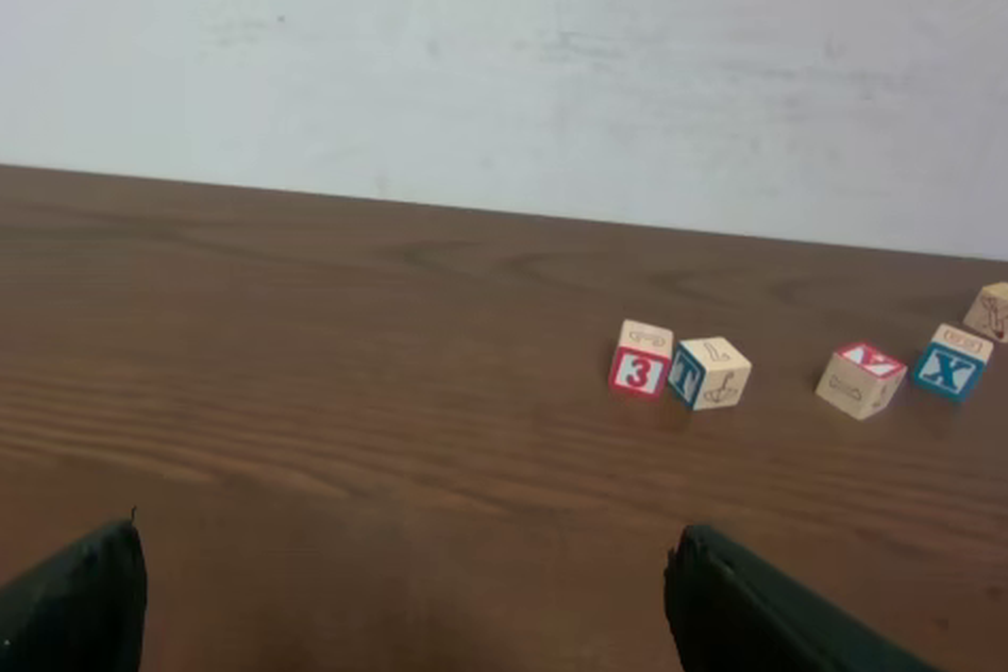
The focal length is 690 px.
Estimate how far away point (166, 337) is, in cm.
41.6
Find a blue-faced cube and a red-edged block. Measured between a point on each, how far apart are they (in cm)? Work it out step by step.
Blue-faced cube: at (949, 368), depth: about 41.0 cm
Red-edged block: at (639, 375), depth: about 39.5 cm
Offset in the image plane: about 19.3 cm
Depth offset = 41.0 - 39.5 = 1.5 cm
Straight-line distance = sqrt(offset in the image plane^2 + depth offset^2) = sqrt(19.3^2 + 1.5^2) = 19.4 cm
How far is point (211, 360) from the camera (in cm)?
40.1
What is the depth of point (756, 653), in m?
0.072
